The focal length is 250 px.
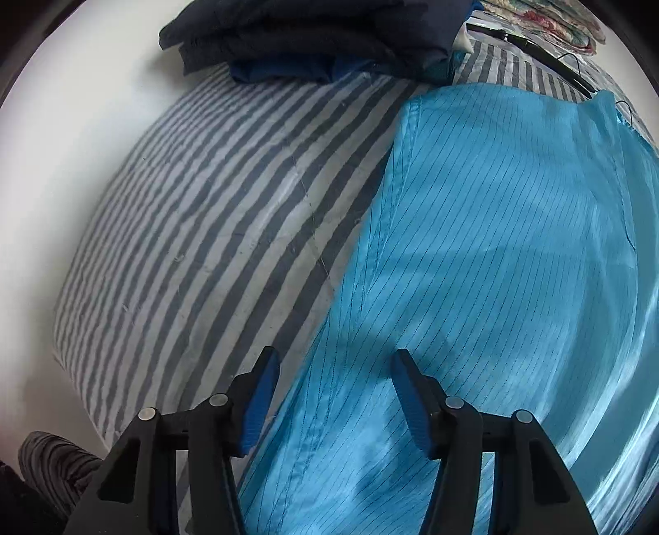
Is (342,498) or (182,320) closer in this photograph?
(342,498)

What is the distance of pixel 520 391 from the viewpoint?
0.101 meters

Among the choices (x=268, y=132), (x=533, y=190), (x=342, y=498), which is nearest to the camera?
(x=342, y=498)

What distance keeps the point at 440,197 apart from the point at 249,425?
15.0cm

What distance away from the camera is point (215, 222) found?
0.586 feet

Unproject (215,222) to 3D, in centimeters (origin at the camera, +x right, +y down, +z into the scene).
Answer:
(-8.9, -4.8, 17.9)

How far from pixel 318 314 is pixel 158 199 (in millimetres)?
206

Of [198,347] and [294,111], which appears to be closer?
[198,347]

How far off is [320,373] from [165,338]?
0.124 metres

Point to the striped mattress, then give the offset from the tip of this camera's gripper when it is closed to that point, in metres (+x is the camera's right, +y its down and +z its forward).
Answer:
(231,230), offset (-0.074, -0.076, 0.044)

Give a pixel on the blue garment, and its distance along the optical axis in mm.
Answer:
[494, 255], 124 mm

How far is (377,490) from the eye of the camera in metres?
0.101

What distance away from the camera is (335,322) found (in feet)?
0.400

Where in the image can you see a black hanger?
(540, 54)

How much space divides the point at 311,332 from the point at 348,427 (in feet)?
0.186

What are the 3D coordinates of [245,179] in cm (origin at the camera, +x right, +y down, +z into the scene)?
(-6.9, -8.5, 18.5)

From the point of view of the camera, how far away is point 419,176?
0.462 feet

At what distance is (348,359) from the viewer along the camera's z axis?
0.119m

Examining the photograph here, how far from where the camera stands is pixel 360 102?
191 millimetres

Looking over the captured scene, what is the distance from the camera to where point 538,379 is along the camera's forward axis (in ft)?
0.330
